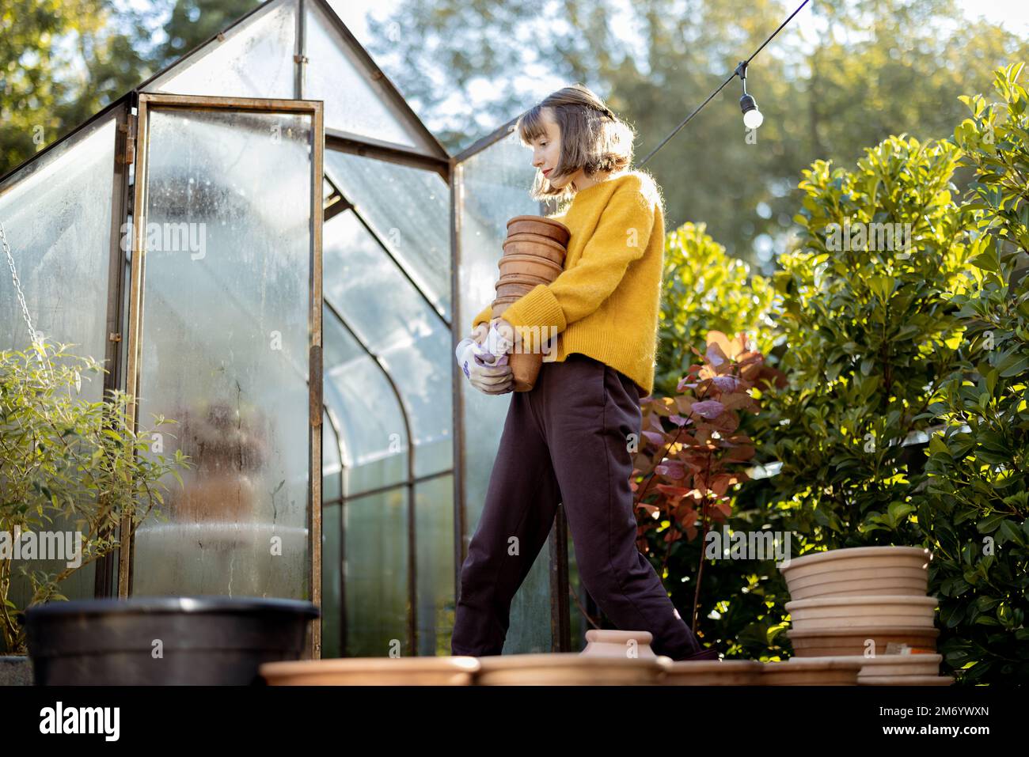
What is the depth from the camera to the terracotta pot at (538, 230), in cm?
278.9
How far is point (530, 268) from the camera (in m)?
2.758
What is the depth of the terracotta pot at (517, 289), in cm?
272.5
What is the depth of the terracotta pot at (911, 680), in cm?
246.1
